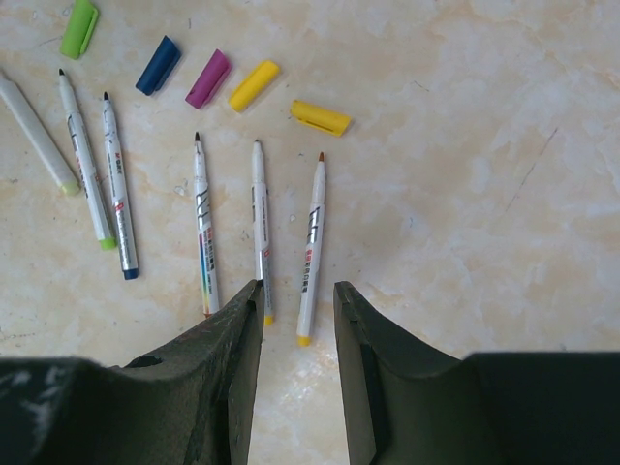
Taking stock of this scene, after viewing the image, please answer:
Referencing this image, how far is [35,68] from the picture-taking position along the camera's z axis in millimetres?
276

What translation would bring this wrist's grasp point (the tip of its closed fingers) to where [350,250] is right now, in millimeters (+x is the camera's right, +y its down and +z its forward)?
(32, -10, 121)

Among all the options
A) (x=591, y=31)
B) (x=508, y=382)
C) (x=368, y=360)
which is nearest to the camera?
(x=508, y=382)

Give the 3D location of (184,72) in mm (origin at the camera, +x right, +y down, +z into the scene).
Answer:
(-90, -117, 271)

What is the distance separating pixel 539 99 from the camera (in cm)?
25.9

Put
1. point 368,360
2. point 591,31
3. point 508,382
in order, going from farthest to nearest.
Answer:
point 591,31 → point 368,360 → point 508,382

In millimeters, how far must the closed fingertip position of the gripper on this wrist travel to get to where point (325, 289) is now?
125

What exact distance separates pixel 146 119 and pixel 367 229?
0.18 meters

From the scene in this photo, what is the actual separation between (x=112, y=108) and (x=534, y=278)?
325 millimetres

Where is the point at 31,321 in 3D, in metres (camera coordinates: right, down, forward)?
(-0.210, 0.065, 0.284)

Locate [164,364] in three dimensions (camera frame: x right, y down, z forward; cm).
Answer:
(-2.7, 2.4, 7.1)

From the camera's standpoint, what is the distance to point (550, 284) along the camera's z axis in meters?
0.26

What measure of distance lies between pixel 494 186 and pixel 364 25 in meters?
0.14

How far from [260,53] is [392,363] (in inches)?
10.01

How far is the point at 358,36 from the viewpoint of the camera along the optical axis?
0.26 metres

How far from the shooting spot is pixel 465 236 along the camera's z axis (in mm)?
265

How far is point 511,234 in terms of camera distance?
0.866 ft

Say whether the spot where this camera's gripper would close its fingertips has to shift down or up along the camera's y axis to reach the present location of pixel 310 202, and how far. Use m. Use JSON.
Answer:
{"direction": "up", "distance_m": 0.043}

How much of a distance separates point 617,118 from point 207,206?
0.949 ft

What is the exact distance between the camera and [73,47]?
0.873 ft

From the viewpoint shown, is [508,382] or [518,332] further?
[518,332]

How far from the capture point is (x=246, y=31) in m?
0.27

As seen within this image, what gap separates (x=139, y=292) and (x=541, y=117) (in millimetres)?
311

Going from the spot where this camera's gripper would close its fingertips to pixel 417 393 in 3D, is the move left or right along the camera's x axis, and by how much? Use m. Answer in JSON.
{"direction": "right", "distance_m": 0.017}

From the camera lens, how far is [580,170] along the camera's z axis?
0.26 meters

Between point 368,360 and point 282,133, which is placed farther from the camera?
point 282,133

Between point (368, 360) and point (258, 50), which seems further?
point (258, 50)
